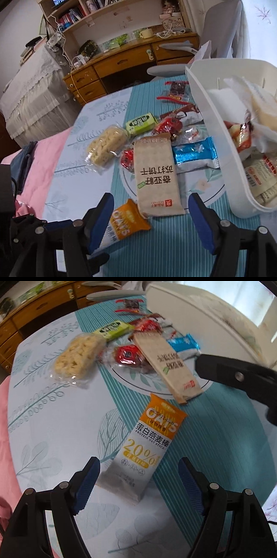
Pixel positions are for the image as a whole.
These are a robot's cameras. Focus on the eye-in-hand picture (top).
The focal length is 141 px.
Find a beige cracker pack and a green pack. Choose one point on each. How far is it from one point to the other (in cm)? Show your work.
Beige cracker pack: at (156, 174), depth ≈ 19.6 cm
Green pack: at (142, 122), depth ≈ 28.4 cm
Difference in the image plane ≈ 9.9 cm
Depth difference = 28.4 - 19.6 = 8.8 cm
Distance = √(difference in the image plane² + depth difference²) = √(9.9² + 8.8²) = 13.2 cm
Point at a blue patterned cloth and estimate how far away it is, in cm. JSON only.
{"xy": [173, 253], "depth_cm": 15.4}
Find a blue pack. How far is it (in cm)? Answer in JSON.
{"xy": [194, 152], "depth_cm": 20.6}
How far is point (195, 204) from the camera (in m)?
0.099
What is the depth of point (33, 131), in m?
1.309
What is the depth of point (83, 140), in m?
0.350
